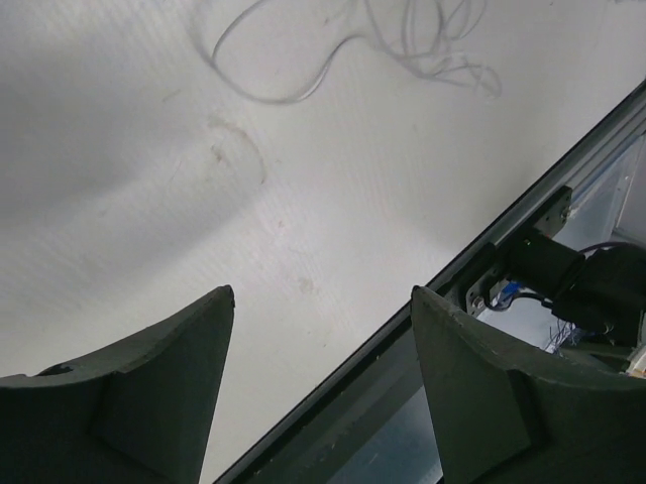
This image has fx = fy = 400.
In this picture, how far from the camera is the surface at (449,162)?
31.1cm
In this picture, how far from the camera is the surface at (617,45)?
39.0cm
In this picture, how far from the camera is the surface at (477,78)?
28.2cm
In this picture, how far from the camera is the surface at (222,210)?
20.6cm
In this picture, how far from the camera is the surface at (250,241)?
22.8cm
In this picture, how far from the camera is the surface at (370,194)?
27.1cm
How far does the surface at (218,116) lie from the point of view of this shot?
18.2cm
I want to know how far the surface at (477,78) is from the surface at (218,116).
19.8cm
